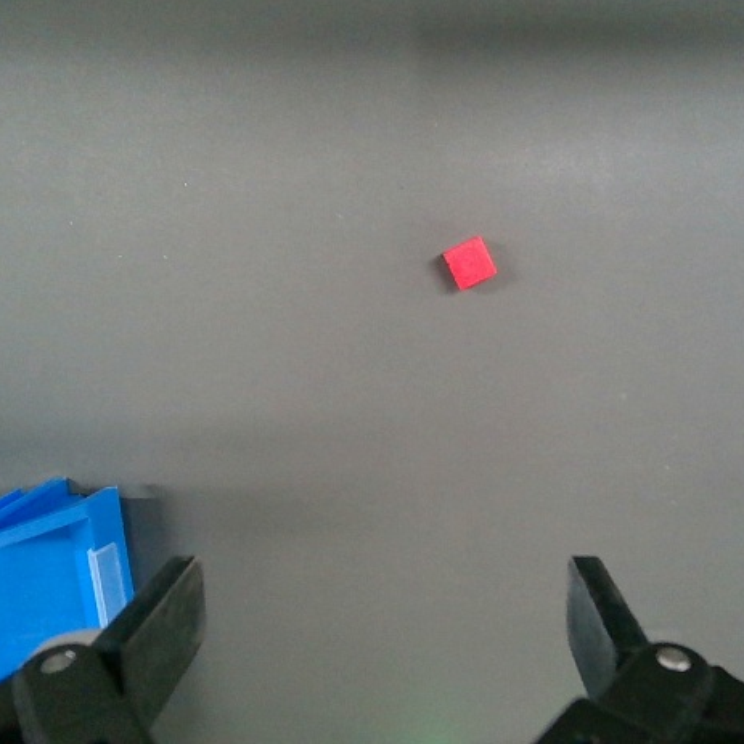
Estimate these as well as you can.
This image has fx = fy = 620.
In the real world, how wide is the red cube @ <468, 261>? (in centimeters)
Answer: 3.8 cm
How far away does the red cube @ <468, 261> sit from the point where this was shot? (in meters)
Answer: 0.541 m
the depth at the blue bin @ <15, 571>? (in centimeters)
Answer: 63.0 cm
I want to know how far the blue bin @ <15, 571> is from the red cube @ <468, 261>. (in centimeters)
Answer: 55.3 cm
